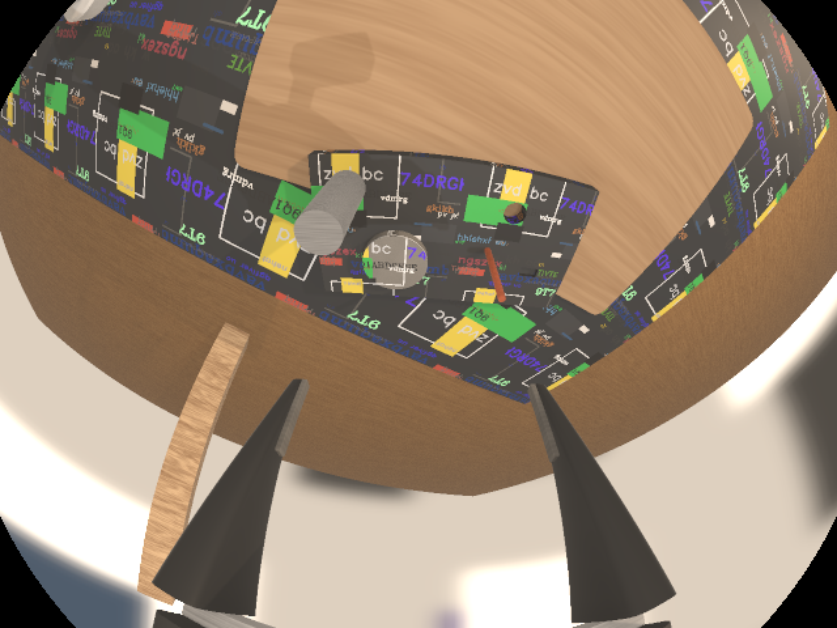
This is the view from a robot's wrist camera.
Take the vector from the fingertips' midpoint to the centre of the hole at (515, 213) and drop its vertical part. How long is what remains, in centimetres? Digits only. 6.4
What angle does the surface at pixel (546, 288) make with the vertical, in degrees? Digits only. 90
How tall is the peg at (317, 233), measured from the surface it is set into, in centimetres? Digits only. 6.1
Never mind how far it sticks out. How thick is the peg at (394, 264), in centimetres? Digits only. 4.7
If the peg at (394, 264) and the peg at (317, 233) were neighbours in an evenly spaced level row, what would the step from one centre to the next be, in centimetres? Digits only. 6.3
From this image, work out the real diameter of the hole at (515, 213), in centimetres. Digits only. 1.6
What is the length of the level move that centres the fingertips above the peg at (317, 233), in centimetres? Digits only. 5.6
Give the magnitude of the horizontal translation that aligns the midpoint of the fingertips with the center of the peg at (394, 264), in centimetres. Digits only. 3.3
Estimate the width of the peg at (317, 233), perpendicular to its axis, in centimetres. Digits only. 2.5
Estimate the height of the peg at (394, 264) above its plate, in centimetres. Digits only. 0.8
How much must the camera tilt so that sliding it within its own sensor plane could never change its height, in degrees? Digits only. 45
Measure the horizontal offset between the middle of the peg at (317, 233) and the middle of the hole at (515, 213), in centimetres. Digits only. 11.2
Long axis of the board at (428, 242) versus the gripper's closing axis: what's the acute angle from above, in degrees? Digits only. 4
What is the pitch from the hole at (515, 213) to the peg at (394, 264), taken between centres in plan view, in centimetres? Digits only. 9.1
